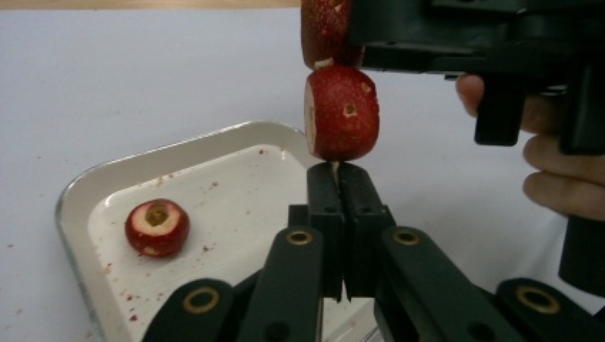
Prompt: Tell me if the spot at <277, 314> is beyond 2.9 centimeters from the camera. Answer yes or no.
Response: Yes.

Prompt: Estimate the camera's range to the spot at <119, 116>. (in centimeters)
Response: 22.2 centimeters.

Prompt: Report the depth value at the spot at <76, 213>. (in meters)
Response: 0.154 meters.

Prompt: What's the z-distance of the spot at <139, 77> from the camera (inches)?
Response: 10.2 inches.

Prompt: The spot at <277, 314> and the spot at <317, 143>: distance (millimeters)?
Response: 48 millimeters.

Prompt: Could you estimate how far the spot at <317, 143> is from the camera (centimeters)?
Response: 8.5 centimeters.

